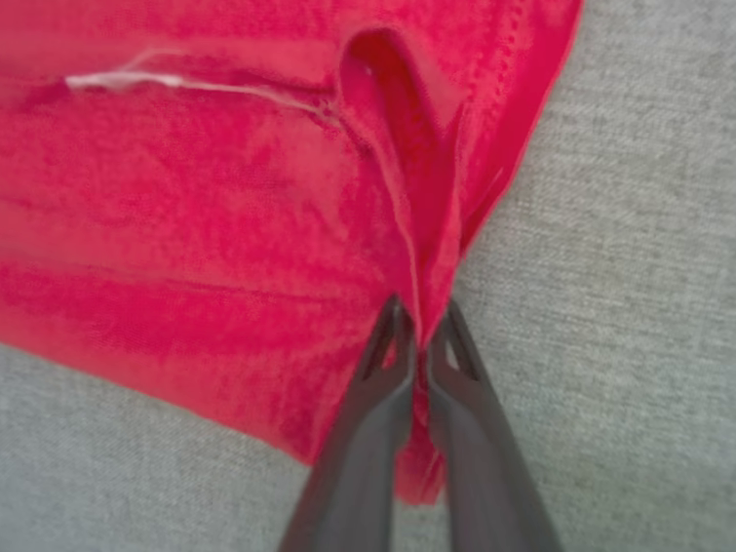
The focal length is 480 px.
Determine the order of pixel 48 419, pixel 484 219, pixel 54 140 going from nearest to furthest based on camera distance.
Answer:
pixel 484 219 < pixel 54 140 < pixel 48 419

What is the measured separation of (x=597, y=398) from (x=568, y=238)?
0.032m

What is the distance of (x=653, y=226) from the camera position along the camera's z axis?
3.39 inches

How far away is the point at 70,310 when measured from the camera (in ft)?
0.388

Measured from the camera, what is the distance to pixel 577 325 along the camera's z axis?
0.302ft

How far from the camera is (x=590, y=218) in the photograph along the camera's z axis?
0.292ft

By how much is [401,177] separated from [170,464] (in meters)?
0.092

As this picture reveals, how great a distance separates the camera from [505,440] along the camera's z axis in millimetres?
66

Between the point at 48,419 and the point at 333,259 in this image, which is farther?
the point at 48,419

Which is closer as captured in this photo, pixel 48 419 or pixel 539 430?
pixel 539 430

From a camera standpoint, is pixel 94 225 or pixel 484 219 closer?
pixel 484 219

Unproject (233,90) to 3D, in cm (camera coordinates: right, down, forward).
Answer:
(-2.8, -3.8, 9.9)

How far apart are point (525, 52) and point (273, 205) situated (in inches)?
2.27

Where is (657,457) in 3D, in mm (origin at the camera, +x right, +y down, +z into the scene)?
(57, 36, 92)

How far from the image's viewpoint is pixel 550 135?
0.292 ft

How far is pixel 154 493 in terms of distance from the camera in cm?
12.7

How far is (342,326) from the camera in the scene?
101mm

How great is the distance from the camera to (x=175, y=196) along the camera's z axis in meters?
0.107

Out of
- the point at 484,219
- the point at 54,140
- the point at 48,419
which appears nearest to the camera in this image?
the point at 484,219

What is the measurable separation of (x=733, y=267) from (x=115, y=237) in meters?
0.128

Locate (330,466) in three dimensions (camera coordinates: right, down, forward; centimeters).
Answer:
(-0.5, 2.5, 6.4)
